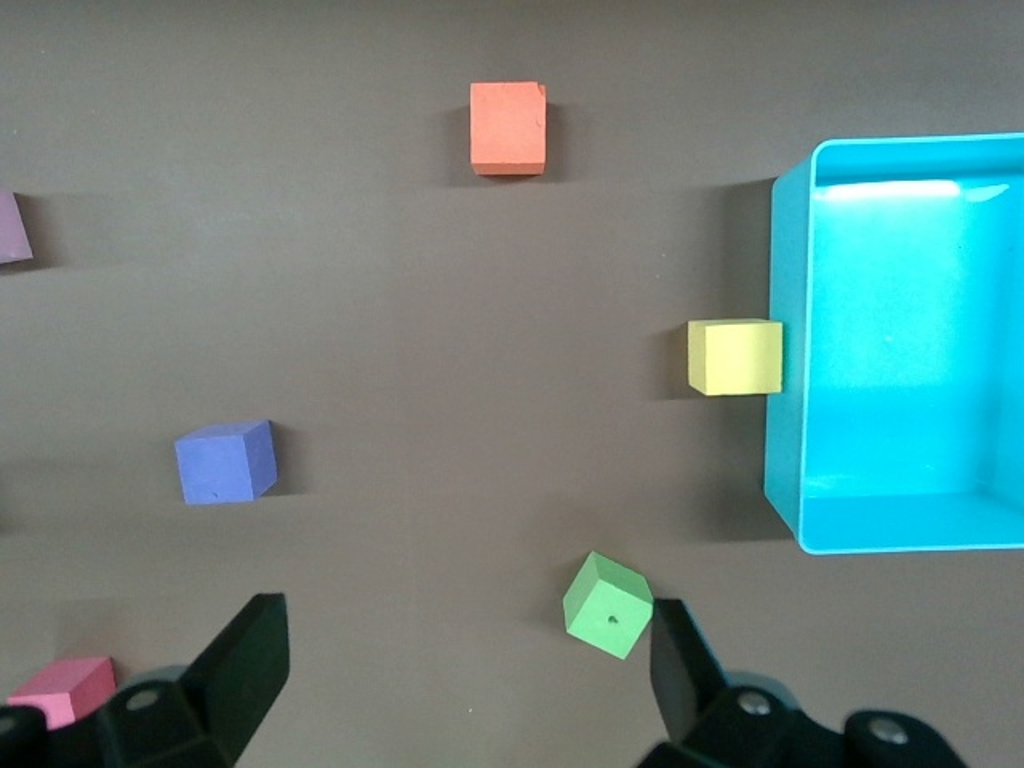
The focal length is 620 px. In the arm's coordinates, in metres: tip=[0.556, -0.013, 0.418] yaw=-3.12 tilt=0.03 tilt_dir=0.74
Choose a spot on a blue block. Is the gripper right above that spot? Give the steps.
Blue block: pixel (226, 460)
Where the gripper would land: (511, 388)
Offset right in the image ≈ -0.247 m
Offset up in the image ≈ -0.052 m
Image right, in the arm's axes = (cos(yaw), sin(yaw)) = (cos(-3.12), sin(-3.12)) = (-1.000, -0.022)
Image up, in the arm's axes = (-sin(yaw), cos(yaw)) = (0.022, -1.000)
Move = offset right × image right + offset up × image up = -0.247 × (-1.000, -0.022) + (-0.052) × (0.022, -1.000) = (0.246, 0.057) m
New position = tip + move = (0.556, -0.013) + (0.246, 0.057) = (0.802, 0.044) m
Distance to move = √(0.246² + 0.057²) = 0.253 m
Lined up (within 0.02 m)? 0.253 ≥ 0.02, so no
